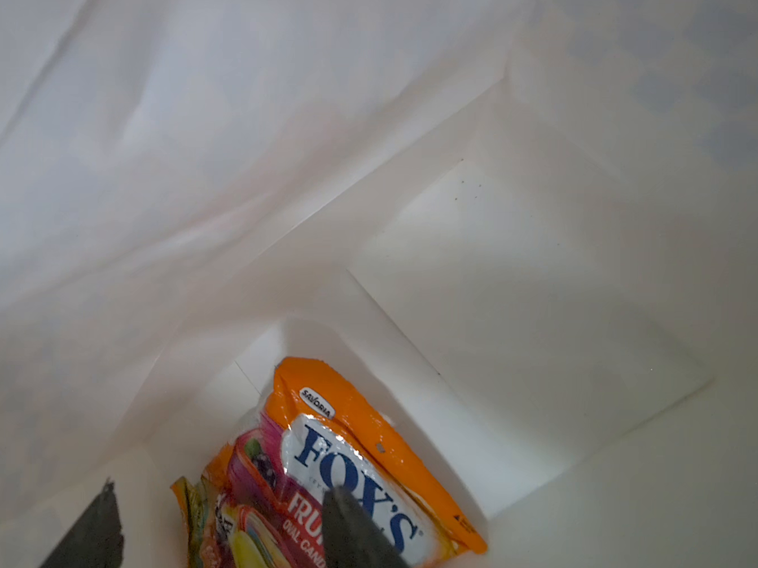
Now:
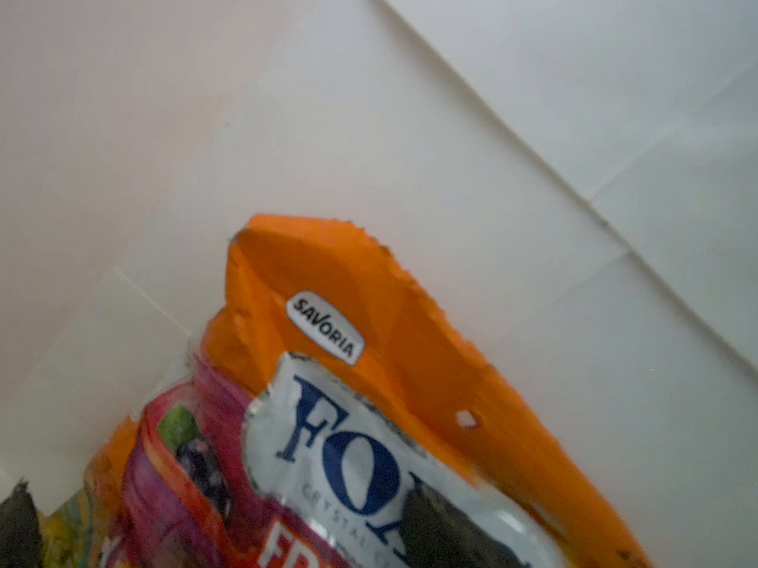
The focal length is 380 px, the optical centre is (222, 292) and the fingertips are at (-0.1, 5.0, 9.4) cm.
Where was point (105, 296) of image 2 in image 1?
[220, 372]
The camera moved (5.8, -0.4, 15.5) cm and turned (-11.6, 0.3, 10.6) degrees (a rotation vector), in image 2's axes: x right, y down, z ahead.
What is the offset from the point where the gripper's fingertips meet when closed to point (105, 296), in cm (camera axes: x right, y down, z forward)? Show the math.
In image 1: (220, 372)
Lens distortion: small
With the camera's turn undone = (220, 372) rotated by (11.6, -0.3, -10.6) degrees = (225, 294)
Shift in x = 225 − 105 = 120 px
Pixels from centre = 225 − 222 = 3 px
Depth = (focal length × move right − pixels from centre × move ahead) ÷ shift = (380 × 5.8 − 3 × 15.5) ÷ 120 = (2204 − 46.5) ÷ 120 = 2157.5 ÷ 120 = 18.0 cm
Right of the camera = (x − centre x) × depth ÷ focal length = (105 − 222) × 18.0 ÷ 380 = -5.5 cm
Down from the camera = (y − centre y) × depth ÷ focal length = (296 − 292) × 18.0 ÷ 380 = 0.2 cm
From the fingertips = (right, down, depth) − fingertips = (-5.5, 0.2, 18.0) − (-0.1, 5.0, 9.4) = (-5.4, -4.8, 8.6) cm
If I closed now, would that point be between the fingertips? no
